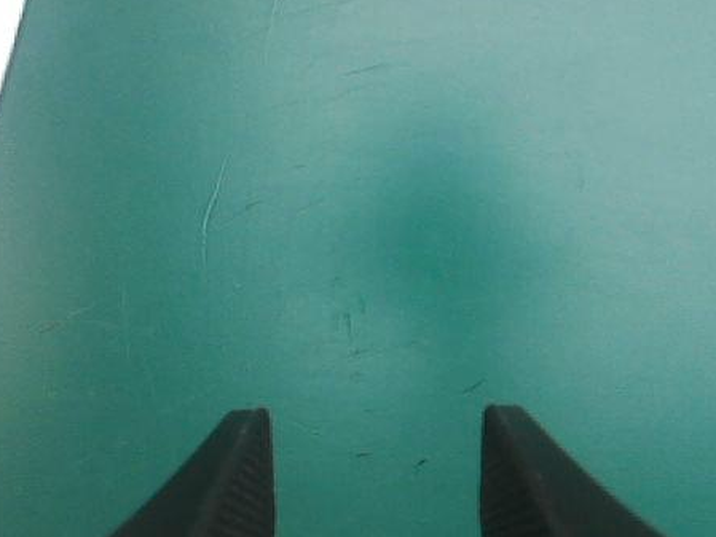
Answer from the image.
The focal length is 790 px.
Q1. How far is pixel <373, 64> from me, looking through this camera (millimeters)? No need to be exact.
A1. 237mm

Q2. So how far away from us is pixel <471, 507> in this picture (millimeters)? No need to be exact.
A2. 257mm

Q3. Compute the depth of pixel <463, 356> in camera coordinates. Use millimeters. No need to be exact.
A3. 250mm

